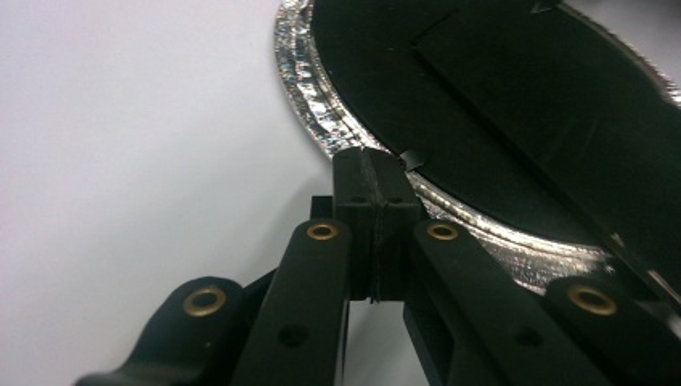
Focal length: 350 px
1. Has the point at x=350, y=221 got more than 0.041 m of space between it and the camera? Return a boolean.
True
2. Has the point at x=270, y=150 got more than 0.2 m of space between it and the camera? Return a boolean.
False
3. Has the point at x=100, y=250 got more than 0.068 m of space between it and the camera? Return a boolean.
True
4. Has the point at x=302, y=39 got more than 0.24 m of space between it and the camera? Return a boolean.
False
